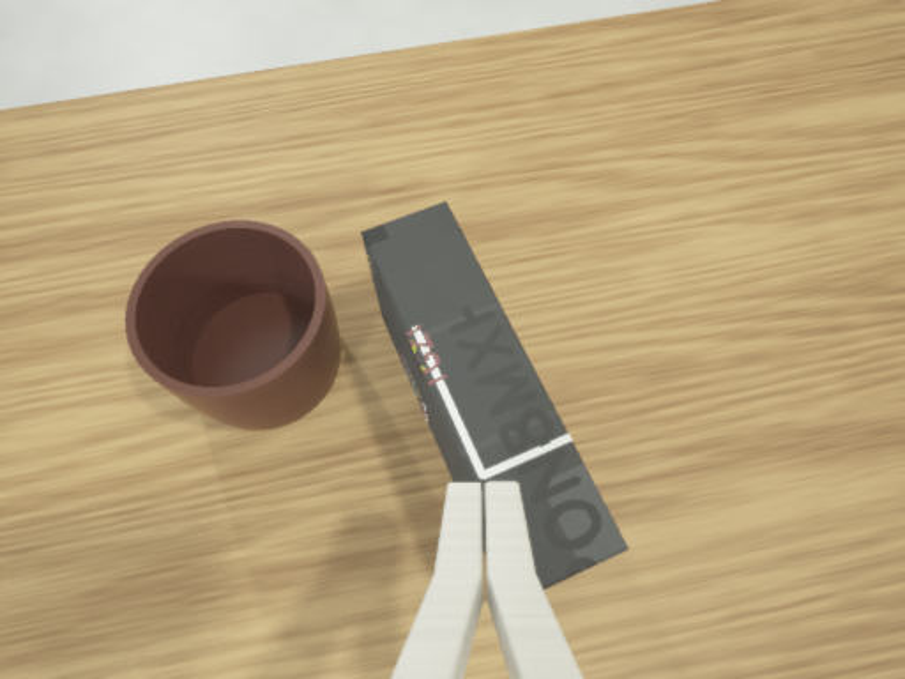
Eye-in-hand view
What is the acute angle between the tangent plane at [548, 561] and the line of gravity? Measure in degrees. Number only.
90
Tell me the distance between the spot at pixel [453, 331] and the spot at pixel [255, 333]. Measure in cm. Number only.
10
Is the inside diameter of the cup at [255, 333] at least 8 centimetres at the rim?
no
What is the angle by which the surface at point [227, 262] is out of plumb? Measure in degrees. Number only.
2
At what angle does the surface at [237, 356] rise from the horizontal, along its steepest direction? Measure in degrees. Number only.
0
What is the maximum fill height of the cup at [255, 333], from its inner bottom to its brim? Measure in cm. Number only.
4
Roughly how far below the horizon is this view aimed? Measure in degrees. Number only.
66
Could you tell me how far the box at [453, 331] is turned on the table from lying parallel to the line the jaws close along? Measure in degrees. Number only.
66
